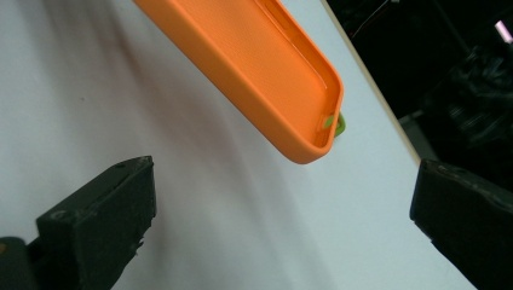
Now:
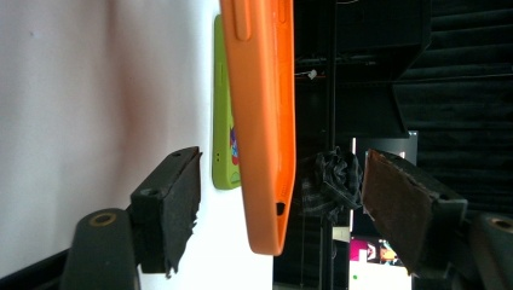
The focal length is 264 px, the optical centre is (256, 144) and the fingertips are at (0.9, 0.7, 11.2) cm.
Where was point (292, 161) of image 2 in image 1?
[335, 77]
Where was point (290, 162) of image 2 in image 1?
[334, 78]
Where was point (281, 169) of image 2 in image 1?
[327, 87]
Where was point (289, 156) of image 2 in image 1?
[330, 73]
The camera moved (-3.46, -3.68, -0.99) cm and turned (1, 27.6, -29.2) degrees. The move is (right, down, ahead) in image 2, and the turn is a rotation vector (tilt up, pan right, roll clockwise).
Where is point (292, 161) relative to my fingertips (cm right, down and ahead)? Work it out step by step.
Match in image 1: (335, 77)
Lens distortion: small
Without the rotation = (335, 77) rotated by (-1, -27.6, 29.2) degrees = (231, 98)
Disparity in y = 98 - 161 = -63 px
Pixels from centre = 98 - 144 = -46 px
Depth = (focal length * move down - pixels from centre * move ahead) / disparity = (264 * (-3.68) - (-46) * (-0.99)) / (-63) = (-971.52 - 45.54) / (-63) = -1017.06 / (-63) = 16.1 cm
Right of the camera = (x - centre x) * depth / focal length = (292 - 256) * 16.1 / 264 = 2.2 cm
Down from the camera = (y - centre y) * depth / focal length = (161 - 144) * 16.1 / 264 = 1.0 cm
From the fingertips = (right, down, depth) - fingertips = (2.2, 1.0, 16.1) - (0.9, 0.7, 11.2) = (1.3, 0.3, 4.9) cm
Between the fingers? no
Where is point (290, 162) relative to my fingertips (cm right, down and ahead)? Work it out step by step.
Match in image 1: (334, 78)
Lens distortion: small
Without the rotation = (334, 78) rotated by (-1, -27.6, 29.2) degrees = (230, 99)
Disparity in y = 99 - 162 = -63 px
Pixels from centre = 99 - 144 = -45 px
Depth = (focal length * move down - pixels from centre * move ahead) / disparity = (264 * (-3.68) - (-45) * (-0.99)) / (-63) = (-971.52 - 44.55) / (-63) = -1016.07 / (-63) = 16.1 cm
Right of the camera = (x - centre x) * depth / focal length = (290 - 256) * 16.1 / 264 = 2.1 cm
Down from the camera = (y - centre y) * depth / focal length = (162 - 144) * 16.1 / 264 = 1.1 cm
From the fingertips = (right, down, depth) - fingertips = (2.1, 1.1, 16.1) - (0.9, 0.7, 11.2) = (1.2, 0.4, 4.9) cm
Between the fingers? no
